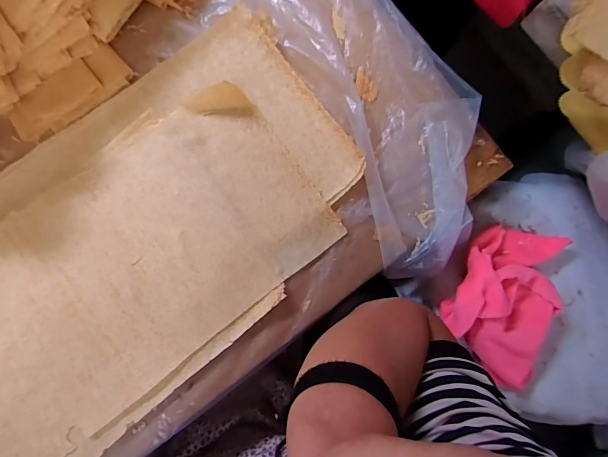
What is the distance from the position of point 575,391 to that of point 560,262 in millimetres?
169

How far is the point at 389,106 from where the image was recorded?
461mm

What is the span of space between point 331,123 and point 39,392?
1.454ft

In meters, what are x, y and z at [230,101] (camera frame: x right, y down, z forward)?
(-0.088, -0.154, 0.447)

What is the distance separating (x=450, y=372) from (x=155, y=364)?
0.994 feet

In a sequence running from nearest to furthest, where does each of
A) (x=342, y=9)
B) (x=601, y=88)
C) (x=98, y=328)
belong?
1. (x=601, y=88)
2. (x=98, y=328)
3. (x=342, y=9)

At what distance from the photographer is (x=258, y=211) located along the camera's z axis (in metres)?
0.438

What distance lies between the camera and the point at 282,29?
461mm

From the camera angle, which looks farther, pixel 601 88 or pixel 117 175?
pixel 117 175

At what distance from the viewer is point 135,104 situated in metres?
0.448

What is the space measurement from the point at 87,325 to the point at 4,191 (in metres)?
0.185

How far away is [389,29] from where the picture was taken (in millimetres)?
462

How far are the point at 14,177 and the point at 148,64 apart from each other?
20.8 cm

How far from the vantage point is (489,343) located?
1.468 ft

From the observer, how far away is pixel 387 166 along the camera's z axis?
1.462 feet

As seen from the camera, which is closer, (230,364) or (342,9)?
(230,364)

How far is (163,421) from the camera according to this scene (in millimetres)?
409

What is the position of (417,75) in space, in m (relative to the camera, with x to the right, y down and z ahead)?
(0.137, -0.185, 0.446)

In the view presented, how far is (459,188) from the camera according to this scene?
0.432 metres

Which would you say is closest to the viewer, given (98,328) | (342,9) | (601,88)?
(601,88)

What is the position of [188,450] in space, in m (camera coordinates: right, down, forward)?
(-0.168, 0.322, 0.535)

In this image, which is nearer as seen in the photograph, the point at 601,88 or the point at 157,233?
the point at 601,88

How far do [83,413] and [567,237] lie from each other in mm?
629
